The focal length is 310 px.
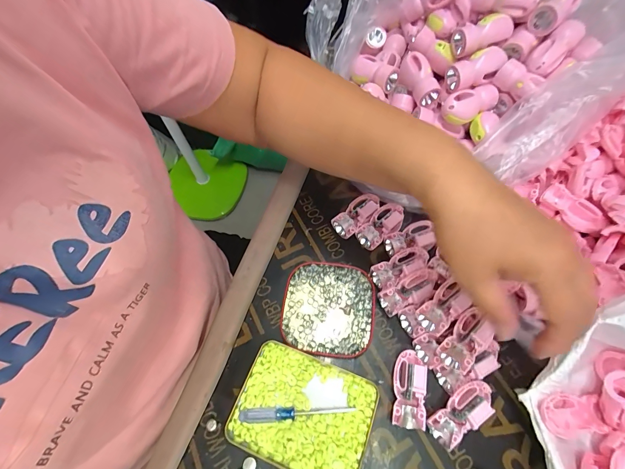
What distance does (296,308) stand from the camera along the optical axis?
0.348m

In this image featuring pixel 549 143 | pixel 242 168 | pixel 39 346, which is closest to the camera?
pixel 39 346

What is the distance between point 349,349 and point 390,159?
202mm

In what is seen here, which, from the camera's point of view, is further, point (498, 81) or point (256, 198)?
point (256, 198)

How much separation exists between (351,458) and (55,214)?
302 millimetres

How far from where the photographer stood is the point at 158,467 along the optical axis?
0.282m

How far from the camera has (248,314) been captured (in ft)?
1.138

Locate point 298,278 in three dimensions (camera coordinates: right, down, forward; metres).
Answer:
(-0.017, 0.051, 0.361)

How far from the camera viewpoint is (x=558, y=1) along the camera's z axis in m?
0.336

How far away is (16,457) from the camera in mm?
161

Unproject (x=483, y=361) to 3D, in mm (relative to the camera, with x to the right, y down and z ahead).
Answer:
(167, 123, 299)

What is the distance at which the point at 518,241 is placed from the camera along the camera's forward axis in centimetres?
19.3

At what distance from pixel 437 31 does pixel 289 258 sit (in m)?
0.344

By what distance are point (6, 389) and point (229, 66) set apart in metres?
0.265

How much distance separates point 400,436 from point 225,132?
1.136 ft

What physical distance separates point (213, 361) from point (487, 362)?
0.895ft

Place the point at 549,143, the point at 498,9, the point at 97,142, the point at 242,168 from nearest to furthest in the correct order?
the point at 97,142 < the point at 549,143 < the point at 498,9 < the point at 242,168

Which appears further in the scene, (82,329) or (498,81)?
(498,81)

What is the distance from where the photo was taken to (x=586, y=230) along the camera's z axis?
1.144 ft

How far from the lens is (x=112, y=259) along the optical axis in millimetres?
201

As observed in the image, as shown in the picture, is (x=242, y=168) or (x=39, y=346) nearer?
(x=39, y=346)

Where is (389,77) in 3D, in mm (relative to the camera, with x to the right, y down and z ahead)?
(97, -199, 388)

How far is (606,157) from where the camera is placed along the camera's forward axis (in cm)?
38.5
